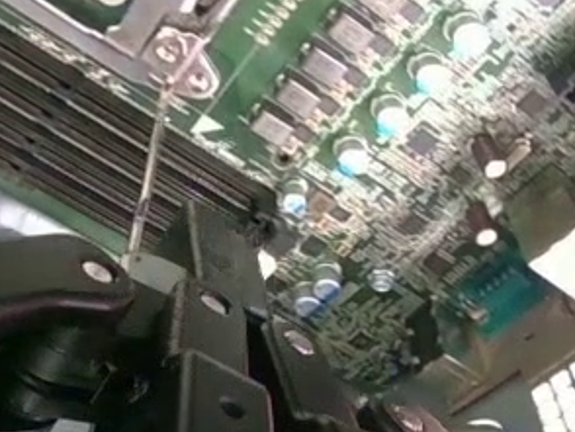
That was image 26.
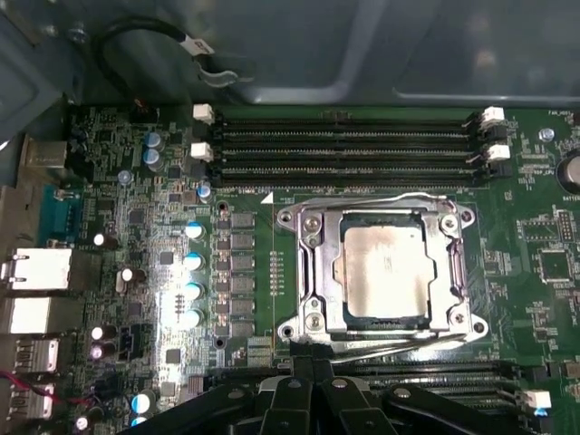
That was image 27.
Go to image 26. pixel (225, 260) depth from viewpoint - 14.1 centimetres.
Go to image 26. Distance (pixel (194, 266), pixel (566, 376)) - 12.8 centimetres.
